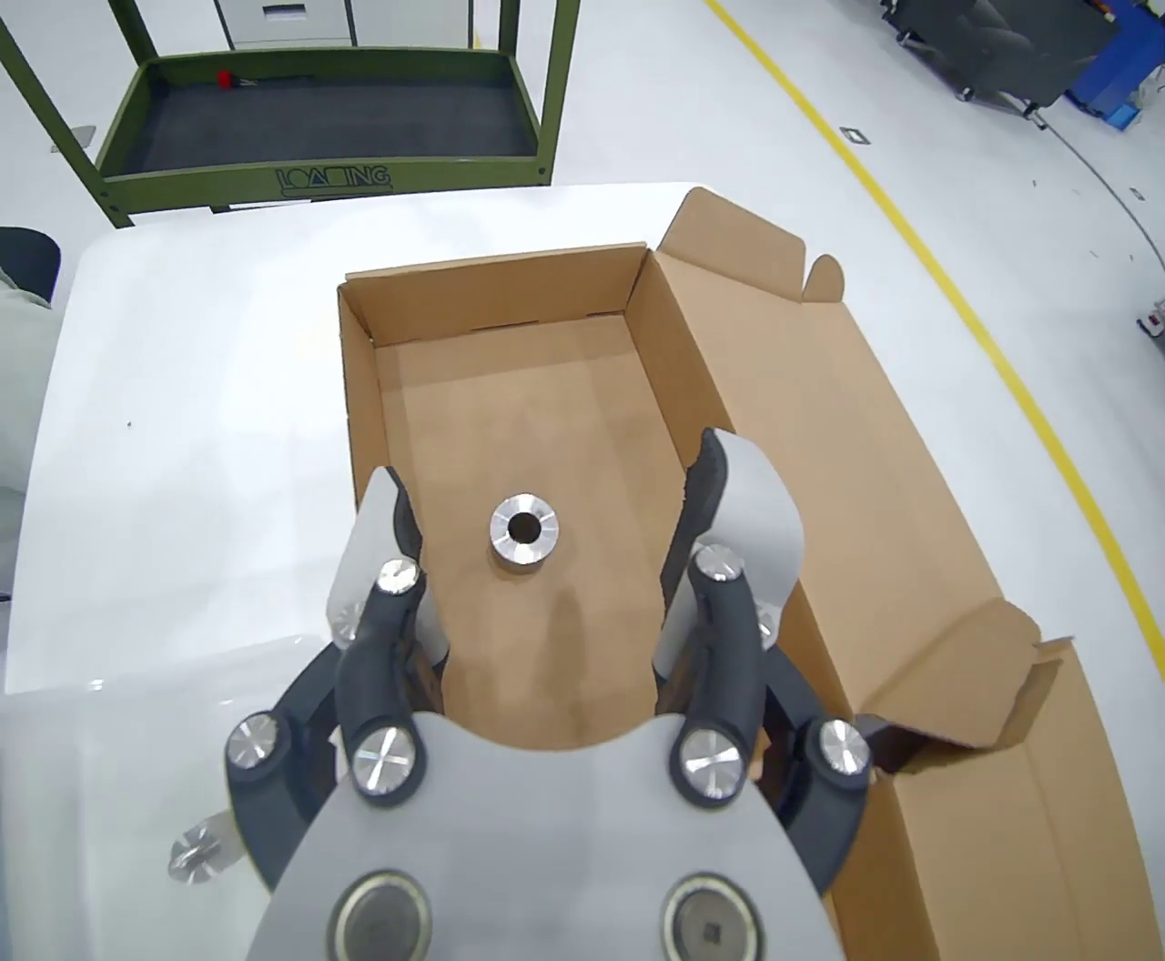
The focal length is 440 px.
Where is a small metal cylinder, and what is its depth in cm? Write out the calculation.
Pixel: (523, 525)
Edges: (524, 493), (524, 572)
Span in the image = 572 - 493 = 79 px
Real span ≈ 4.3 cm
Depth = focal length · real span / span in the image = 440 · 4.3 / 79 = 23.9 cm
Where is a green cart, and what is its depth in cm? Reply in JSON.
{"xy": [224, 128], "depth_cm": 66.5}
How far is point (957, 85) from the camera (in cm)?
231.4
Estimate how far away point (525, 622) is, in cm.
26.7
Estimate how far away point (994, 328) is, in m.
1.407
